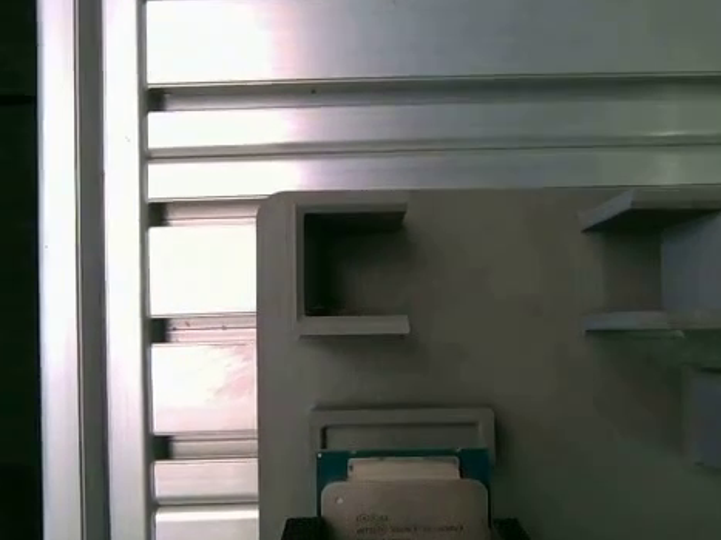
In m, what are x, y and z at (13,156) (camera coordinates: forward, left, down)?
(1.067, 0.600, -0.195)

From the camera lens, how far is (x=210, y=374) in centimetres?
20.8

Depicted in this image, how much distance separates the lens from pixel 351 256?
0.20m

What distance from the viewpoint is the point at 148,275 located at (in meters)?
0.21

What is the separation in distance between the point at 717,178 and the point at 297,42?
6.07 inches

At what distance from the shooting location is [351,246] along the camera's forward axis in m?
0.20

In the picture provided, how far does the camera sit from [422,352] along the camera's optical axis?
201 mm

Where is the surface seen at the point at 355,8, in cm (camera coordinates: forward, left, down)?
(21.9, 0.2, -9.2)

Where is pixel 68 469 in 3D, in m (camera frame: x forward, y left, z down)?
(0.204, 0.099, 0.068)

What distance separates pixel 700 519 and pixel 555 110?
0.15 metres

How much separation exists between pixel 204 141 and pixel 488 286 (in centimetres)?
10.9

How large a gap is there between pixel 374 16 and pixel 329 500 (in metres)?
0.16

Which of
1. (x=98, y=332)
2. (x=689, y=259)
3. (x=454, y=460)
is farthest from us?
(x=98, y=332)

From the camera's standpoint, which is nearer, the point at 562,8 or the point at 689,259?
the point at 689,259

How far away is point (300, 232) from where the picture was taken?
0.547 feet

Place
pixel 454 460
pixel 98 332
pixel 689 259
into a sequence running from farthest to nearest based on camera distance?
pixel 98 332 → pixel 689 259 → pixel 454 460

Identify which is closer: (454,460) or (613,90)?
(454,460)

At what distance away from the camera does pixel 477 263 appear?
204 millimetres

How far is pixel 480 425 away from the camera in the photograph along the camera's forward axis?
188 mm

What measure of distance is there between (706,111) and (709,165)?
0.76 inches

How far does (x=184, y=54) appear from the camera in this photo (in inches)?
8.56

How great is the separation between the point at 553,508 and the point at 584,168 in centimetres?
11.6

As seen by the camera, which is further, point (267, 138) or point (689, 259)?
point (267, 138)
